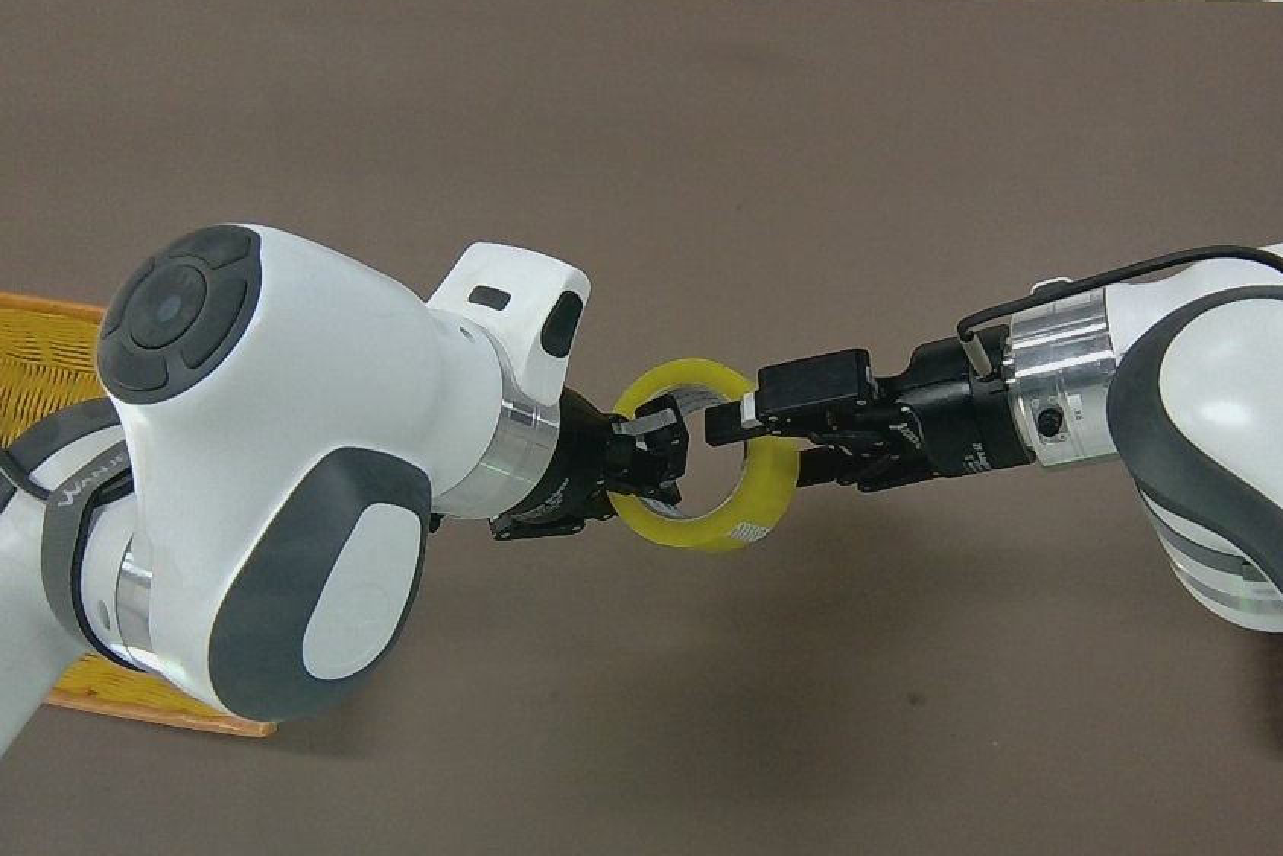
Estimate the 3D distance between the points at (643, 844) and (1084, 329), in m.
0.545
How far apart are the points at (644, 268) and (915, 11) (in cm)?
31.8
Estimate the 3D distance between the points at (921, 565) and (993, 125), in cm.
37.5
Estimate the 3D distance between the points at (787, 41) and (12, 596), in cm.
70.6
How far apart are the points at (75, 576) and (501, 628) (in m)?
0.471
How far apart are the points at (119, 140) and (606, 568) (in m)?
0.549
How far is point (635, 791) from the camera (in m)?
0.836
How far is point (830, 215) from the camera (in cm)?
87.3
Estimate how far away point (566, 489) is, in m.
0.517
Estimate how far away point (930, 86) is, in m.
0.883
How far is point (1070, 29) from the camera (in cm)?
88.5
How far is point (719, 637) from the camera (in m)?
0.841
